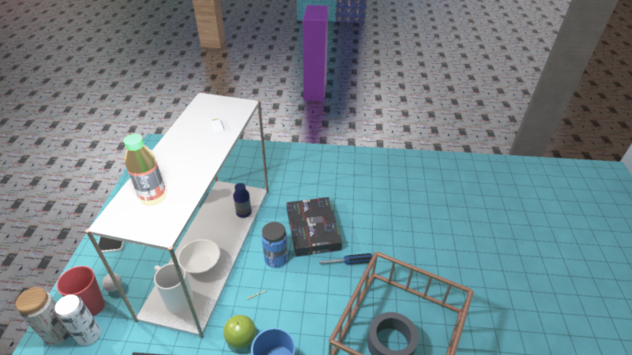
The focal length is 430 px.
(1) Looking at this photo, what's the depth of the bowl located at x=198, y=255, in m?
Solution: roughly 1.131 metres
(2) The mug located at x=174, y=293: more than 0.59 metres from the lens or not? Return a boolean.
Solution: true
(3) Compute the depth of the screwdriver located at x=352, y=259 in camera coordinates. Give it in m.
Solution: roughly 1.120 metres
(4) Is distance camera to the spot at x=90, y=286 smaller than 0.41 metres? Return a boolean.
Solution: false
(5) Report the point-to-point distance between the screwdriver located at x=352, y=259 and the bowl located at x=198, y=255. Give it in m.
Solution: roughly 0.405 metres
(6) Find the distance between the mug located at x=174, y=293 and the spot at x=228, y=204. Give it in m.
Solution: roughly 0.367 metres
